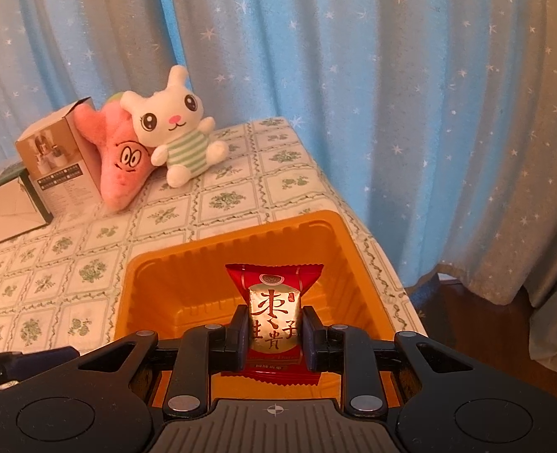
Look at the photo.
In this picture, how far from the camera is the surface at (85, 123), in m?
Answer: 0.453 m
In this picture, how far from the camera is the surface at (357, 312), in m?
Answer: 0.233 m
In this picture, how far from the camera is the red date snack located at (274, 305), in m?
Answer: 0.132 m
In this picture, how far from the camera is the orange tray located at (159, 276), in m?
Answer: 0.299 m
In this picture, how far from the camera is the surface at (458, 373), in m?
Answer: 0.060 m
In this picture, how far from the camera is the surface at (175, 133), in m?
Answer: 0.465 m
